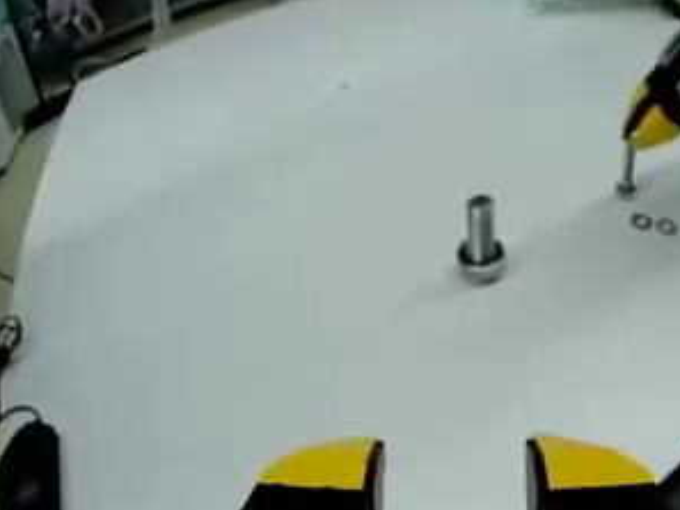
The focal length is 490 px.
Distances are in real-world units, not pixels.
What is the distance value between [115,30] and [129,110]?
14.180 feet

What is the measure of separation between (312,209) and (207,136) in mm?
253

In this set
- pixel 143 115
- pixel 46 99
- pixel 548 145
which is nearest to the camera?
pixel 548 145

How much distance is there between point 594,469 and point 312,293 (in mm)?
314

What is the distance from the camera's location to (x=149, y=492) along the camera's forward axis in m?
0.290

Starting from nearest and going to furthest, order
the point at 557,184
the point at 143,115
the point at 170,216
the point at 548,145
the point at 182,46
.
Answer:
the point at 557,184 → the point at 548,145 → the point at 170,216 → the point at 143,115 → the point at 182,46

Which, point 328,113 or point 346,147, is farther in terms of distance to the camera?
point 328,113

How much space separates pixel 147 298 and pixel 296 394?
0.614 feet

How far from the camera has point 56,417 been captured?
0.349 metres

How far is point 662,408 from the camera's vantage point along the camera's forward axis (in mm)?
246

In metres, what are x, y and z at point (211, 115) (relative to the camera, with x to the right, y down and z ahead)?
(-0.194, -0.198, 0.676)

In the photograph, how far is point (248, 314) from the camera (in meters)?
0.386

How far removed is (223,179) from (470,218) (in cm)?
31.3

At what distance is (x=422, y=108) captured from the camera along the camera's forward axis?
565 mm

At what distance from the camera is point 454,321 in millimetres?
337

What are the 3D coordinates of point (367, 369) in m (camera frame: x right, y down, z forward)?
(0.017, 0.078, 0.327)

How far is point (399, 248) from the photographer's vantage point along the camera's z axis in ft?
1.319

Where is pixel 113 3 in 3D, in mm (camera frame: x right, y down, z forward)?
(-2619, -2593, 4356)

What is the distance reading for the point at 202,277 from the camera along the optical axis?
0.428 meters

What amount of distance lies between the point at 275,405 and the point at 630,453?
0.231 m

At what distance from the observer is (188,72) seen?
33.30 inches

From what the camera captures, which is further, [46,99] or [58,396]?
[46,99]
